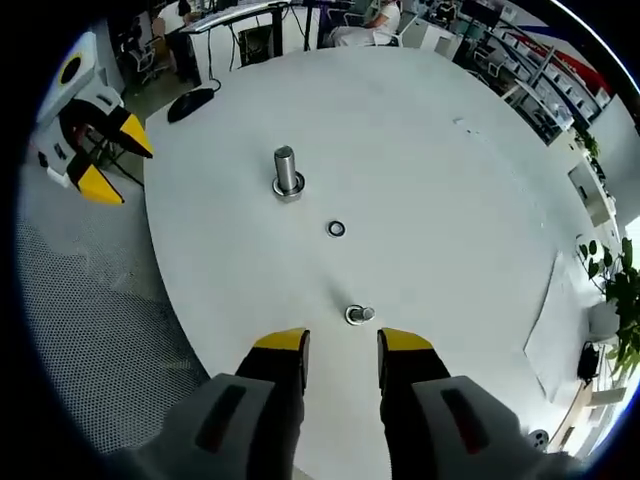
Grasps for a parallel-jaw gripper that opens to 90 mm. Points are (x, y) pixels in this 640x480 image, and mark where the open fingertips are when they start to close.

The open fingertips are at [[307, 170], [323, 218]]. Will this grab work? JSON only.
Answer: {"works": false, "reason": "finger_hits_object"}

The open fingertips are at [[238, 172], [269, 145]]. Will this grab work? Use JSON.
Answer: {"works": false, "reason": "misses"}

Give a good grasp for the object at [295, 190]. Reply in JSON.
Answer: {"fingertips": [[266, 176], [305, 170]]}

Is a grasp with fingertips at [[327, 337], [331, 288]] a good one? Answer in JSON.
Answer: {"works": false, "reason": "misses"}

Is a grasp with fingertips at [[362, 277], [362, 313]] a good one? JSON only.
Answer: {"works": false, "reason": "finger_hits_object"}

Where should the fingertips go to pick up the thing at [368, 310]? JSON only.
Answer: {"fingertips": [[327, 319], [393, 308]]}

